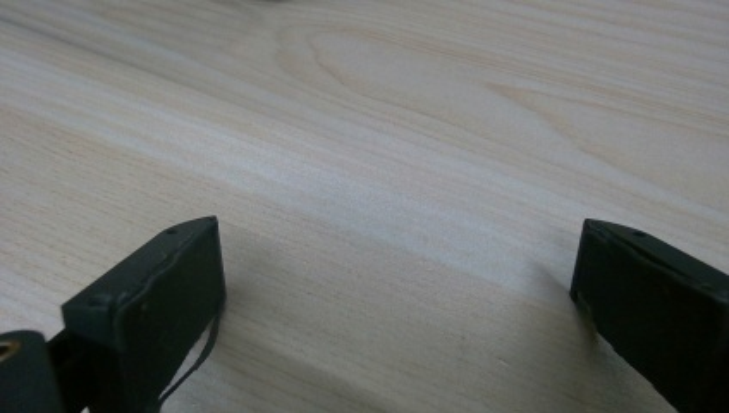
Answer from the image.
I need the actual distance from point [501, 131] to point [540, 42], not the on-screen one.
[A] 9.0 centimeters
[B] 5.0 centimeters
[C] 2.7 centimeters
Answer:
[B]
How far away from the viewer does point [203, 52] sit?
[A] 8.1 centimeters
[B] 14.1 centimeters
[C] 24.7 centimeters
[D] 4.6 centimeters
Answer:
[B]
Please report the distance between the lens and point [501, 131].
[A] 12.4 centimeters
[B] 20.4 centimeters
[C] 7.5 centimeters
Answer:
[A]
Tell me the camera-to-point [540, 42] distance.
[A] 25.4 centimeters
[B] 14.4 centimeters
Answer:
[B]
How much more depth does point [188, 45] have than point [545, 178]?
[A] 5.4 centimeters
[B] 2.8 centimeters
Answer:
[B]
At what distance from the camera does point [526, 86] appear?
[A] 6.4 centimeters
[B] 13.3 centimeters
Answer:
[B]
